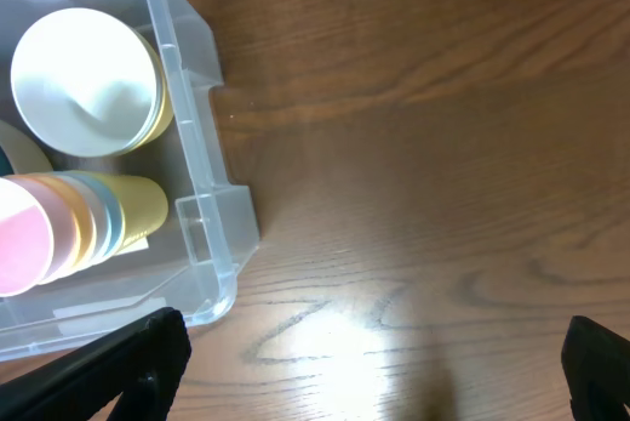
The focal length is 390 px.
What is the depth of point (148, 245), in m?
0.407
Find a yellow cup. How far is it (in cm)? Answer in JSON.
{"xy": [137, 191], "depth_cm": 34.6}
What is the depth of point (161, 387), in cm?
8.7
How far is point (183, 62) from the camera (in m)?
0.259
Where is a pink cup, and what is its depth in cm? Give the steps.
Position in the image: (18, 231)
Opposite edges: (19, 186), (19, 293)
Size in pixels = 293 − 186 = 107 px
Actual size ≈ 6.7 cm
Depth = focal length × actual size ÷ size in pixels = 390 × 6.7 ÷ 107 = 24.4 cm
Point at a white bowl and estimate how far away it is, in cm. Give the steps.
Position in the image: (86, 77)
Opposite edges: (22, 115), (148, 52)
Size in pixels = √((148 − 22)² + (115 − 52)²) = 141 px
Actual size ≈ 11.6 cm
Depth = focal length × actual size ÷ size in pixels = 390 × 11.6 ÷ 141 = 32.1 cm
